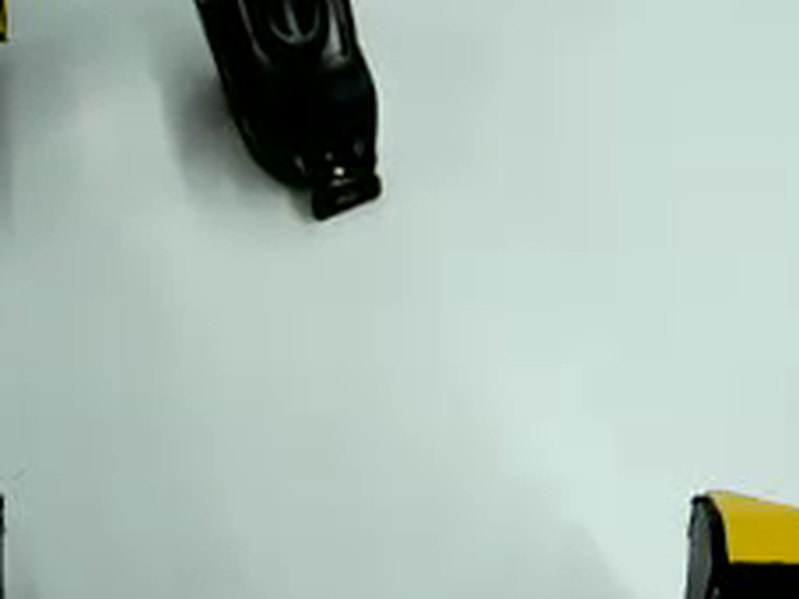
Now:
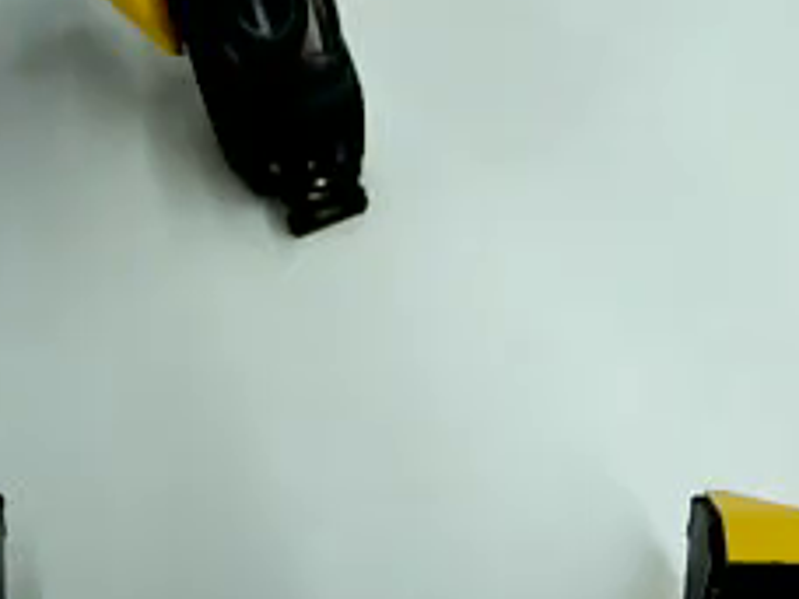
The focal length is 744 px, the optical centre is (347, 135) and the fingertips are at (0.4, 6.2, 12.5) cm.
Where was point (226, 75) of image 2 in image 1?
[253, 75]
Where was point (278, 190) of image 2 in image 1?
[301, 180]
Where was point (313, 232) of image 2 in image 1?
[333, 217]
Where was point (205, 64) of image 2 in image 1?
[230, 64]
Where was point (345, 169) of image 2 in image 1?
[362, 160]
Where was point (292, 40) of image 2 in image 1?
[316, 43]
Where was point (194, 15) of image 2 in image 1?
[222, 20]
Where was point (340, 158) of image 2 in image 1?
[357, 150]
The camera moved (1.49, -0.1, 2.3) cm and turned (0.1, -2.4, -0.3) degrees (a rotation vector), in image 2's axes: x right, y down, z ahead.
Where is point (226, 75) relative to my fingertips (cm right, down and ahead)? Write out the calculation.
In image 1: (253, 75)
Lens distortion: small
With the camera's turn undone = (253, 75) rotated by (-0.1, 2.4, 0.3) degrees = (285, 76)
Shift in x = 285 - 226 = 59 px
Pixels from centre = 285 - 347 = -62 px
Depth = (focal length * move right - pixels from centre * move ahead) / shift = (744 * 1.49 - (-62) * 2.3) / 59 = (1108.56 - (-142.6)) / 59 = 1251.16 / 59 = 21.2 cm
Right of the camera = (x - centre x) * depth / focal length = (226 - 347) * 21.2 / 744 = -3.4 cm
Down from the camera = (y - centre y) * depth / focal length = (75 - 135) * 21.2 / 744 = -1.7 cm
From the fingertips = (right, down, depth) - fingertips = (-3.4, -1.7, 21.2) - (0.4, 6.2, 12.5) = (-3.8, -7.9, 8.7) cm
Would the fingertips close on that exact spot? no
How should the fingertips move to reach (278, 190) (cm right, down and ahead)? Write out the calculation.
In image 1: (301, 180)
Lens distortion: small
With the camera's turn undone = (301, 180) rotated by (-0.1, 2.4, 0.3) degrees = (332, 181)
Shift in x = 332 - 278 = 54 px
Pixels from centre = 332 - 347 = -15 px
Depth = (focal length * move right - pixels from centre * move ahead) / shift = (744 * 1.49 - (-15) * 2.3) / 54 = (1108.56 - (-34.5)) / 54 = 1143.06 / 54 = 21.2 cm
Right of the camera = (x - centre x) * depth / focal length = (278 - 347) * 21.2 / 744 = -2.0 cm
Down from the camera = (y - centre y) * depth / focal length = (190 - 135) * 21.2 / 744 = 1.6 cm
From the fingertips = (right, down, depth) - fingertips = (-2.0, 1.6, 21.2) - (0.4, 6.2, 12.5) = (-2.4, -4.6, 8.7) cm
Would the fingertips close on that exact spot? no
